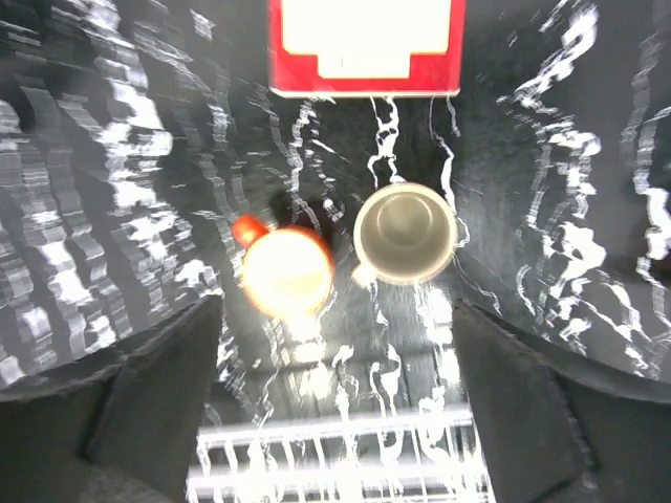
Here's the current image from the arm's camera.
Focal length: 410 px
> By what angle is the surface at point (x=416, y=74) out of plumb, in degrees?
approximately 87 degrees
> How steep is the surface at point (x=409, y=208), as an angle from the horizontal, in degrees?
approximately 4 degrees
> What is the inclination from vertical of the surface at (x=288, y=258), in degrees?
approximately 88 degrees
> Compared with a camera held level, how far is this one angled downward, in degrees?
approximately 73 degrees
